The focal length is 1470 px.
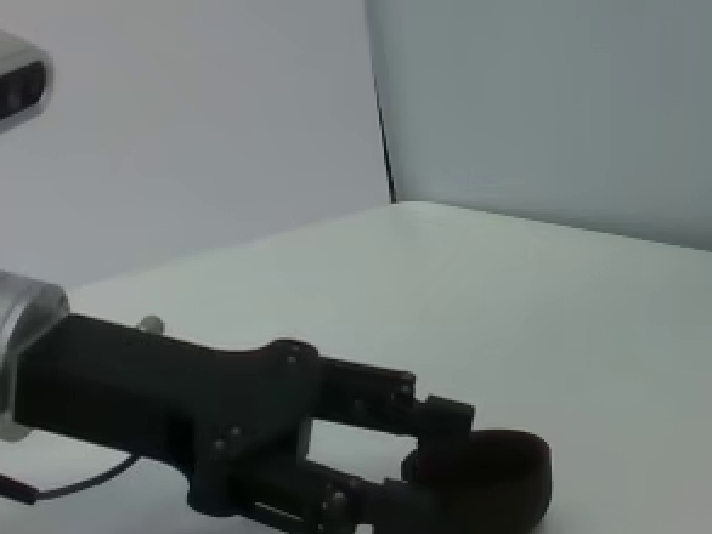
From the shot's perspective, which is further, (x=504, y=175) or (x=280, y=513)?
(x=504, y=175)

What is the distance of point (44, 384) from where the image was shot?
491 mm

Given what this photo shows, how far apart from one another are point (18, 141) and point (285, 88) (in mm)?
189

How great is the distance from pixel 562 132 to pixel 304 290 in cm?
18.9

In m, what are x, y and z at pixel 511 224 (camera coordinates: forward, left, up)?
(0.951, -0.101, 0.028)

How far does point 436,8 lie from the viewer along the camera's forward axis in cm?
97.2

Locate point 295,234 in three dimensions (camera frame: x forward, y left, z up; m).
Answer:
(1.006, 0.041, 0.022)

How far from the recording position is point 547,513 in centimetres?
51.2

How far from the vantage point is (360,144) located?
104.5 cm

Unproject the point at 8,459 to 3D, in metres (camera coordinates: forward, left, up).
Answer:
(0.644, 0.150, -0.084)

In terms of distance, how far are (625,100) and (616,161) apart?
0.04 metres

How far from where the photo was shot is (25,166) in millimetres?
914

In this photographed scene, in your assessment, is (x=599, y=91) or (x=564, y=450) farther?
(x=599, y=91)

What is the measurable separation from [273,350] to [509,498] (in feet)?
0.31

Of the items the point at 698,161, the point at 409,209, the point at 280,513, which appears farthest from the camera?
the point at 409,209

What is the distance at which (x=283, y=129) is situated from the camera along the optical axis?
1008mm

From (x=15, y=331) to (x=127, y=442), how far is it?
52 mm

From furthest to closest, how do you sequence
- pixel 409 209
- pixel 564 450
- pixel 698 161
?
pixel 409 209 > pixel 698 161 > pixel 564 450

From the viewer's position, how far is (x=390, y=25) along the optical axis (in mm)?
1023

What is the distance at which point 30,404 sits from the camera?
49.4 cm

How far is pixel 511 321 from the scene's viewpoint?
29.12 inches

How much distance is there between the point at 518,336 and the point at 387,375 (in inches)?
8.14
